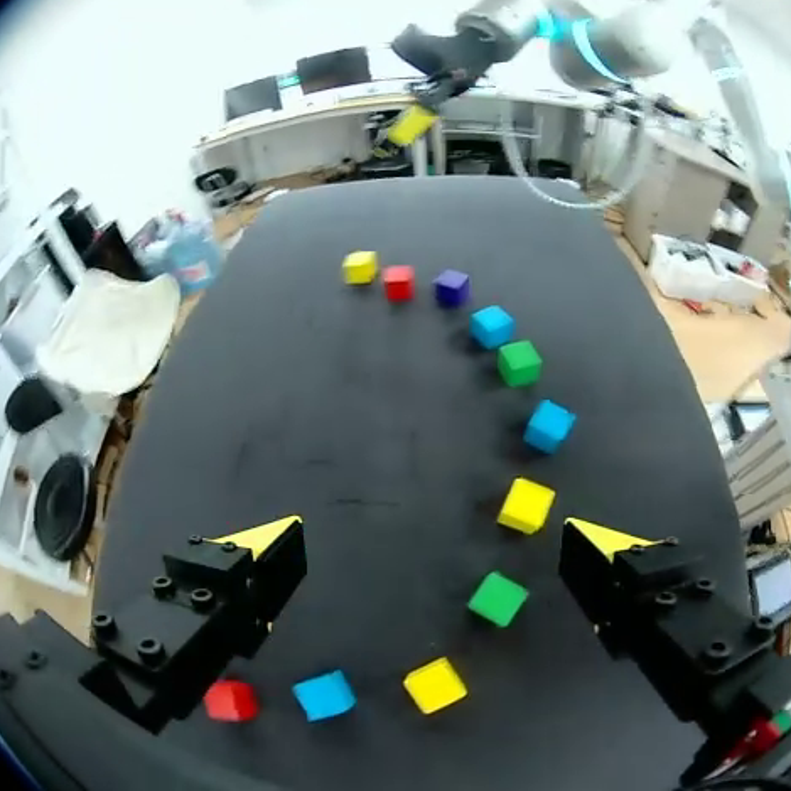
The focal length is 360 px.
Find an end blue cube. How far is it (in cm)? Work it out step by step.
Pixel: (491, 326)
Opposite edges: (474, 335), (510, 317)
Size in pixels = √((510 - 474)² + (335 - 317)²) = 40 px
Real size ≈ 4.3 cm
Distance from the camera = focal length · real size / size in pixels = 360 · 4.3 / 40 = 38.7 cm
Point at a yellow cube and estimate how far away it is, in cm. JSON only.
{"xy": [525, 511], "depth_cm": 24.6}
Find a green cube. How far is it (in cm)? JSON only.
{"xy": [500, 597], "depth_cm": 21.1}
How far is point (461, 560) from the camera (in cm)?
25.5
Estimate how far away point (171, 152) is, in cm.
154.5
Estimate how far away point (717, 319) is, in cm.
150.8
